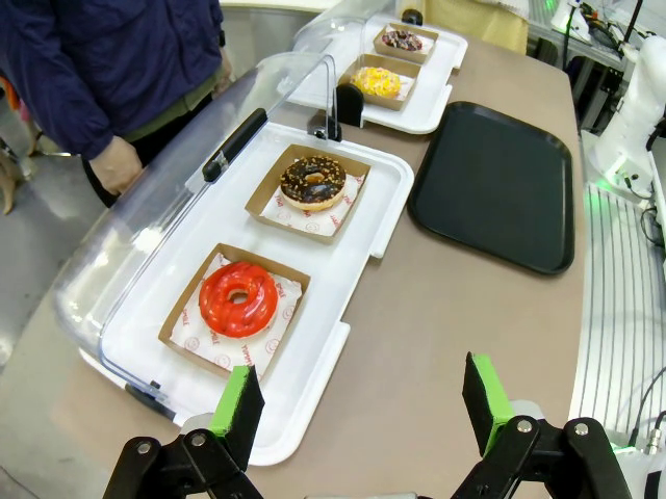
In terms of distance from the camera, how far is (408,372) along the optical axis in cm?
40.6

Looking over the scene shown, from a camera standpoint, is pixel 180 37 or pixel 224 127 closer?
pixel 224 127

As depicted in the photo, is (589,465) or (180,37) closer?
(589,465)

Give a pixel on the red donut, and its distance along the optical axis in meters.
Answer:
[238,299], 0.426 meters

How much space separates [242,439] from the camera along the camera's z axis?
0.108 meters

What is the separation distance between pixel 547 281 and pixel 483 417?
445 mm

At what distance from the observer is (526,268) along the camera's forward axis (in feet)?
1.574

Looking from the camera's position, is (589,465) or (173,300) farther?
(173,300)

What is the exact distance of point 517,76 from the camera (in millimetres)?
770

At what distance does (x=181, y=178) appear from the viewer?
0.305m

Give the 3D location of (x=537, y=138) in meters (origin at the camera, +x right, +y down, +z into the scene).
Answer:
(0.399, -0.227, 0.637)

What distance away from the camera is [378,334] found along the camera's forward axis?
0.431 m

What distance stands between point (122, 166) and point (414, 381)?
0.630 meters

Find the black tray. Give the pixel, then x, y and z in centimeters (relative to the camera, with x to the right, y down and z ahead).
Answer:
(498, 182), at (27.1, -11.9, 56.9)

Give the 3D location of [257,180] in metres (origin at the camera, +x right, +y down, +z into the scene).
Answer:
(-0.114, -0.113, 0.558)

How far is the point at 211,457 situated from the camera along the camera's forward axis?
87 mm

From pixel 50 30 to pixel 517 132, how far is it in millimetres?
852

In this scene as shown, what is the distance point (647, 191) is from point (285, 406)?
0.990 m

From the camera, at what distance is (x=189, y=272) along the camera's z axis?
469 mm
